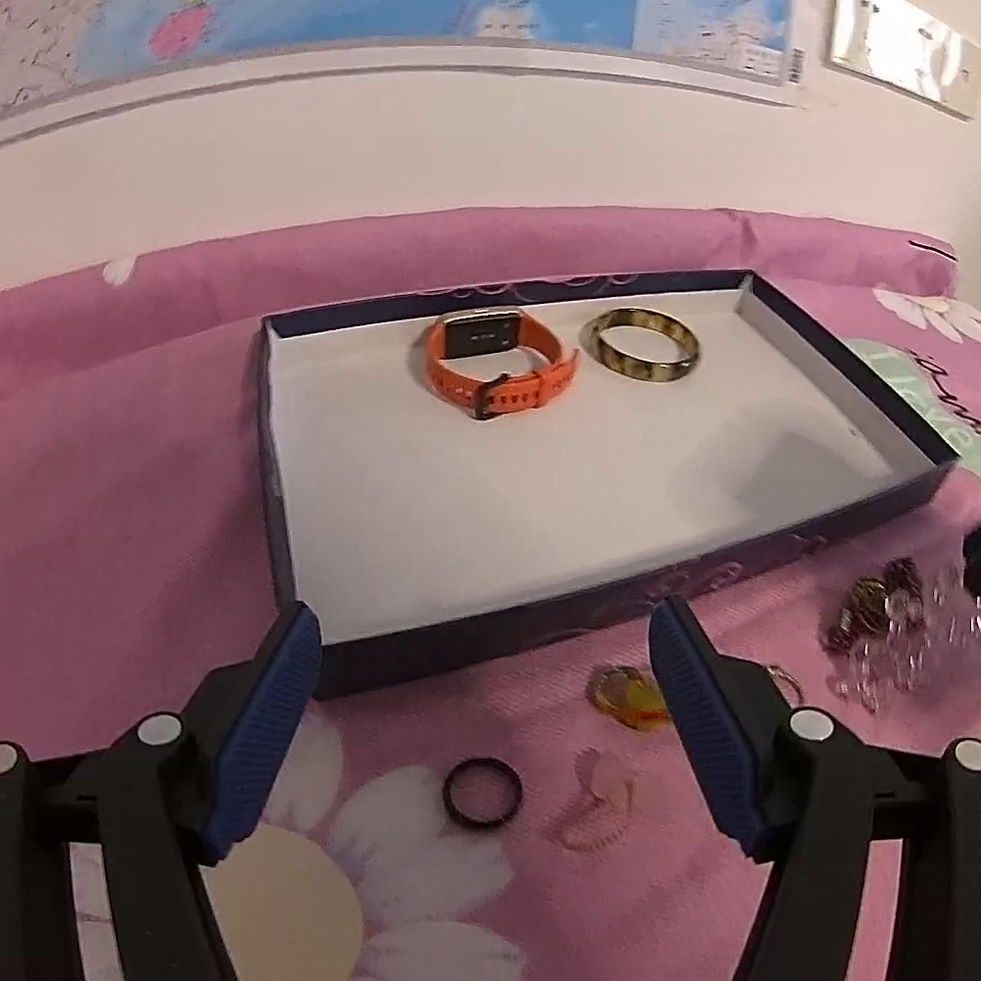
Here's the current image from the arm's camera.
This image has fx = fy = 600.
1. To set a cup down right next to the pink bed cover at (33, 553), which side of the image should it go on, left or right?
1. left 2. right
1.
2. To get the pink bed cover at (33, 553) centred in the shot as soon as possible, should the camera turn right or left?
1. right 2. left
2.
